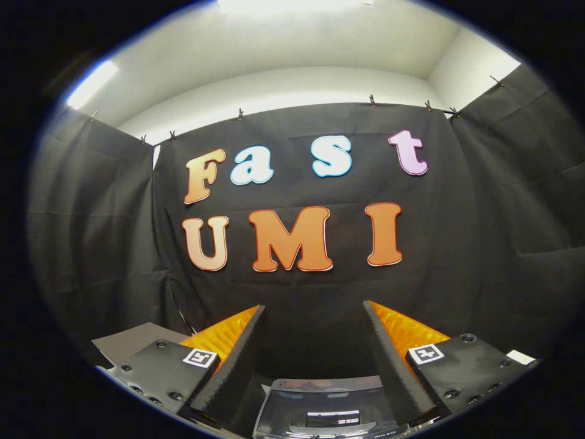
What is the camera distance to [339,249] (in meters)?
0.87

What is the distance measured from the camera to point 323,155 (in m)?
1.01

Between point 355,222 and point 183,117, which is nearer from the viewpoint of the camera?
point 355,222

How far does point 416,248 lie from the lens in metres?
0.80

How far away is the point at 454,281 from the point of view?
2.333ft

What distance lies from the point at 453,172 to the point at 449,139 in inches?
11.96

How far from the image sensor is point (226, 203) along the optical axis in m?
1.05

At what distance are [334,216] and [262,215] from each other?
348 millimetres

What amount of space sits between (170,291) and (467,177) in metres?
2.01

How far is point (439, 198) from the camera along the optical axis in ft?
2.73

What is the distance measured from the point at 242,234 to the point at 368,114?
3.671 feet

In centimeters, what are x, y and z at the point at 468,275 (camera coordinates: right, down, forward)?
(90.2, 32.5, 69.3)

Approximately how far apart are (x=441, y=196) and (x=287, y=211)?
816 mm

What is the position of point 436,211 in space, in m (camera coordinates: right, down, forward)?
(0.716, -0.053, 0.820)

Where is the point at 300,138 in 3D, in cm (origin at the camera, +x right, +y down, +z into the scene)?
(3.7, -53.6, 107.2)

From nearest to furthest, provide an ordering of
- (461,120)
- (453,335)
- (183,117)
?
(453,335) → (461,120) → (183,117)

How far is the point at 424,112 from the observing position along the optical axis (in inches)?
38.32

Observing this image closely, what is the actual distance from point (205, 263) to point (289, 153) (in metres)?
0.84

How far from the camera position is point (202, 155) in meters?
1.21

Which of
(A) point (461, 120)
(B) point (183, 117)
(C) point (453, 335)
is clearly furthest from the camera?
(B) point (183, 117)

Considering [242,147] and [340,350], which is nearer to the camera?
[340,350]

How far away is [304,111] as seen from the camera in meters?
1.14

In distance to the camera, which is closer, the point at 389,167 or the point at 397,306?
the point at 397,306
